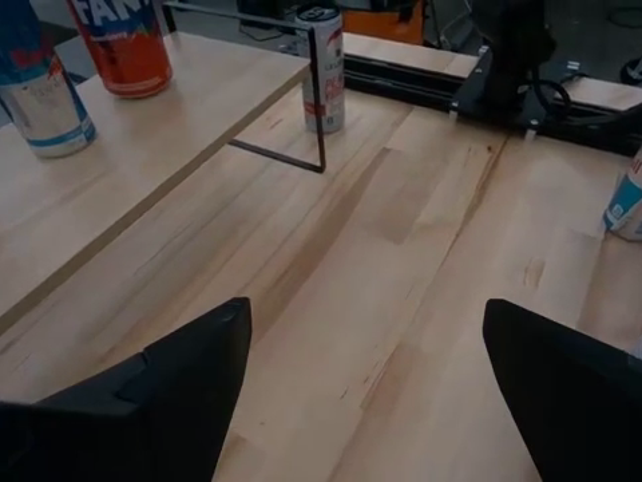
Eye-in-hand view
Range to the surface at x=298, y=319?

0.411 metres

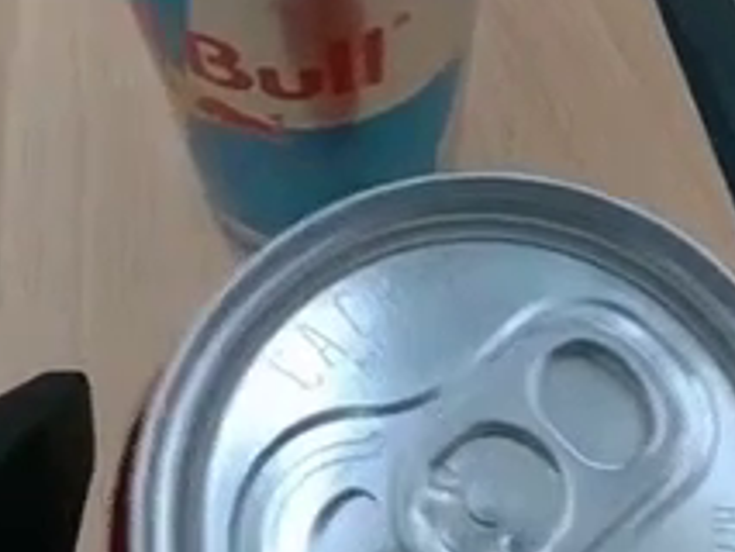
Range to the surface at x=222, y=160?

0.179 metres

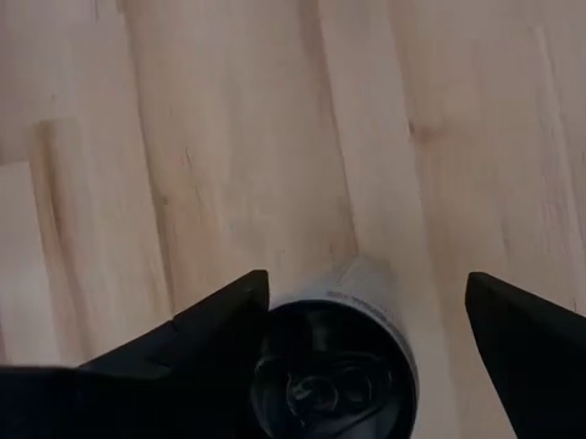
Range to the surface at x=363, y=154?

0.258 metres

